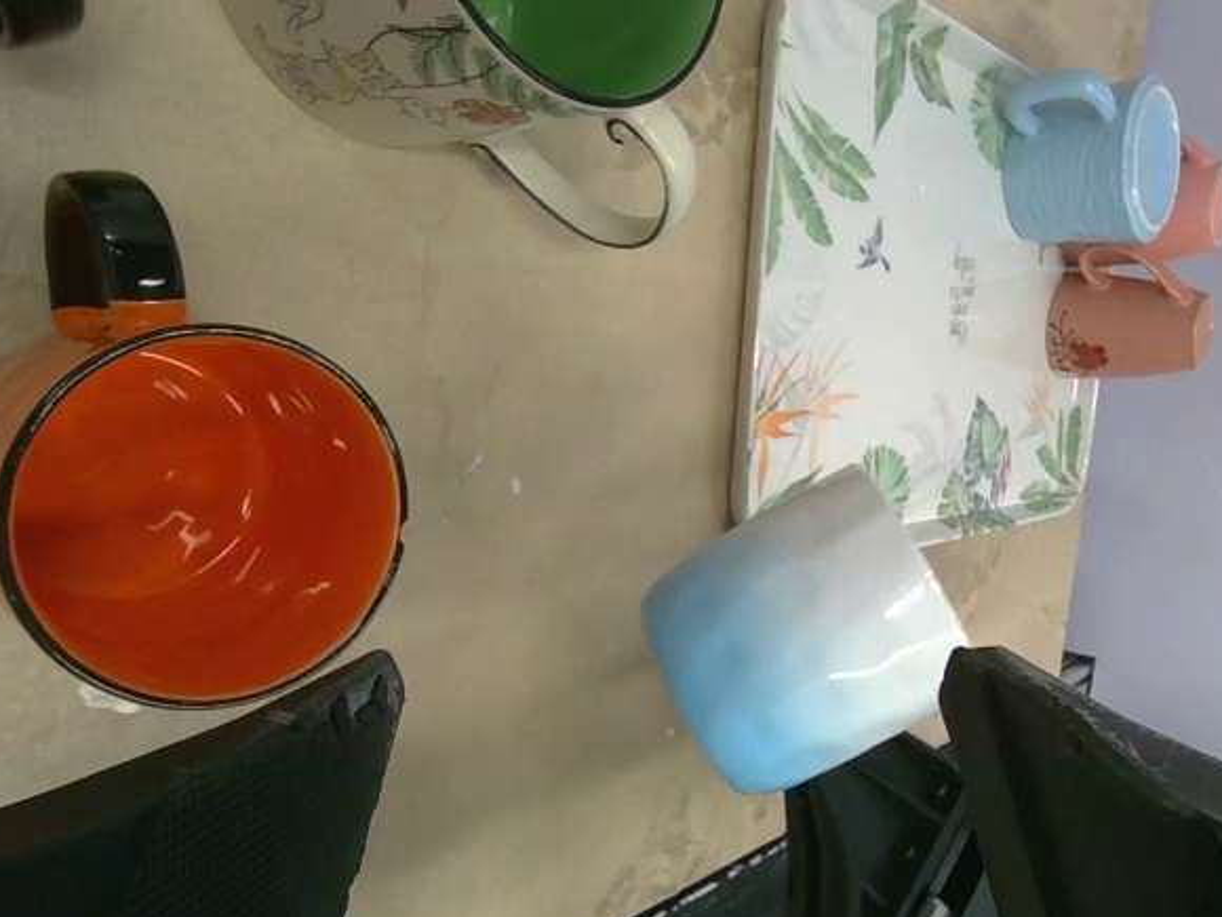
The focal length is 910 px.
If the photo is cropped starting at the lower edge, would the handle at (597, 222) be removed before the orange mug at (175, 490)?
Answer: no
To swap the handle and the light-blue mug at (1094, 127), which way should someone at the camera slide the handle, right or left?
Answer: right
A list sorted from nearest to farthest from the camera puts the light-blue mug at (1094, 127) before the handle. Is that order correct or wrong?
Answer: wrong
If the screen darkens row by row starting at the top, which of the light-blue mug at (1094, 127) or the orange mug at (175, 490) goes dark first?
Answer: the light-blue mug
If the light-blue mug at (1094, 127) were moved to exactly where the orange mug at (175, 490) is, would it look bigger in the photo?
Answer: yes
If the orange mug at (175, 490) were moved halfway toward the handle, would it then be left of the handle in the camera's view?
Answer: yes
